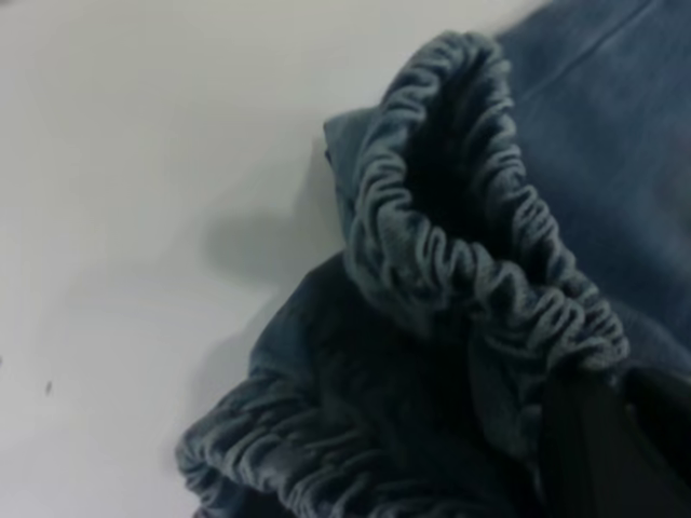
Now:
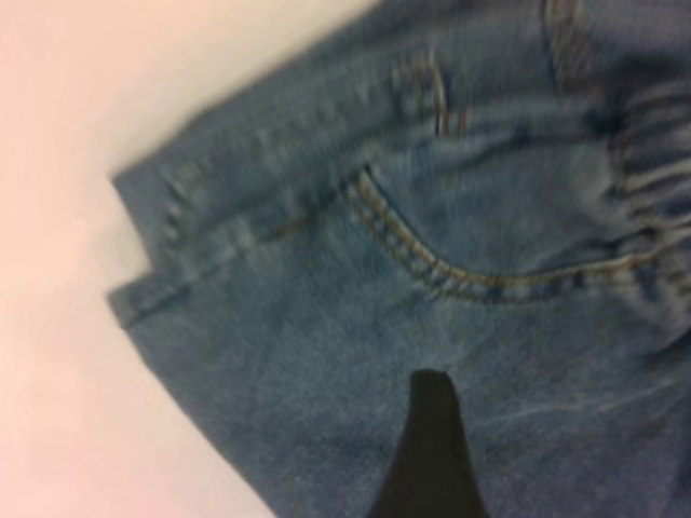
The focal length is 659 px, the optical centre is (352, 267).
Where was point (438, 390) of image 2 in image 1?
on the gripper
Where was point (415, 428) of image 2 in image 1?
on the gripper
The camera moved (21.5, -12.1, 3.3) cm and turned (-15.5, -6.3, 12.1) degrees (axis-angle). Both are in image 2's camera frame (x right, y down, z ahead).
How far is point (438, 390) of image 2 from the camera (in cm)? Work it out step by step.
Match in image 1: it moves with the camera, so can't triangulate
Depth ≈ 11.8 cm
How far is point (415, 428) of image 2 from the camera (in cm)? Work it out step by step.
Match in image 1: it moves with the camera, so can't triangulate
Depth ≈ 10.4 cm
